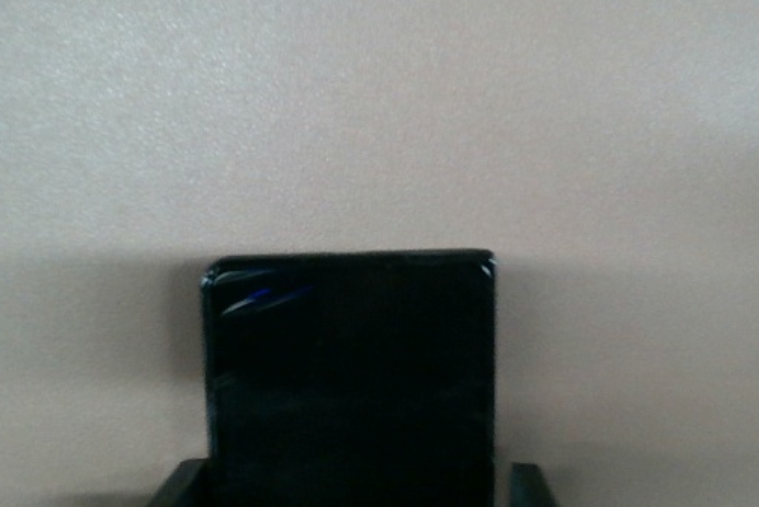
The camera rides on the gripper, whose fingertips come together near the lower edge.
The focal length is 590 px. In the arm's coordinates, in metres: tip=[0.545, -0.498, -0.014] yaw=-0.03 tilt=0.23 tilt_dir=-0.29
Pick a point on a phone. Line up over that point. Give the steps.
Phone: at (350, 421)
Going straight down, the gripper lands at: (359, 484)
Gap right in the picture ≈ -0.006 m
Gap up in the picture ≈ 0.033 m
Picture right, in the arm's axes = (cos(yaw), sin(yaw)) = (cos(-0.03), sin(-0.03)) = (1.000, -0.030)
Picture up, in the arm's axes = (-sin(yaw), cos(yaw)) = (0.030, 1.000)
Move = gap right * picture right + gap up * picture up = -0.006 * (1.000, -0.030) + 0.033 * (0.030, 1.000) = (-0.005, 0.033) m
Goal = tip + move = (0.545, -0.498) + (-0.005, 0.033) = (0.540, -0.465) m
Distance to move = sqrt((-0.005)^2 + 0.033^2) = 0.033 m
Already lined up (within 0.02 m)? 0.033 >= 0.02, so no
